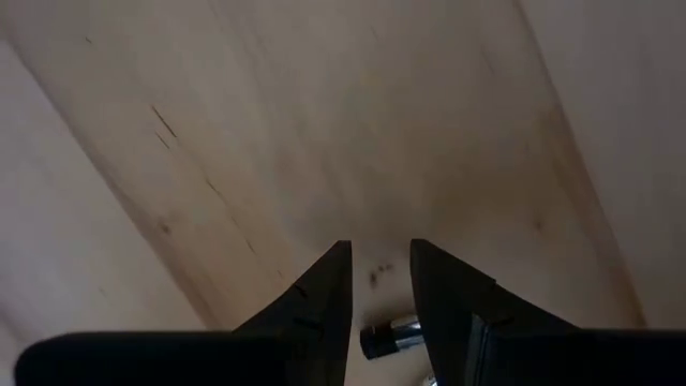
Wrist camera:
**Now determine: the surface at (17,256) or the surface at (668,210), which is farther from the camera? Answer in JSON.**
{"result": "surface at (17,256)"}

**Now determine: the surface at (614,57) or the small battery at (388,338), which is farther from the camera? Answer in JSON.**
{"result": "small battery at (388,338)"}

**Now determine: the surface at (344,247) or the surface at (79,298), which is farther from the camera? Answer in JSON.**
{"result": "surface at (79,298)"}

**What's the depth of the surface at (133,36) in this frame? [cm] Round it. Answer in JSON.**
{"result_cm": 10}

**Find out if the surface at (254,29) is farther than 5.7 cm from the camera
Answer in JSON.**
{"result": true}

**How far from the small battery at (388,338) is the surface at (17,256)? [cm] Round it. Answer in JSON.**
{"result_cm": 14}

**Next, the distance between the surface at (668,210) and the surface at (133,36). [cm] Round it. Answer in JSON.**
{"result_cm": 17}

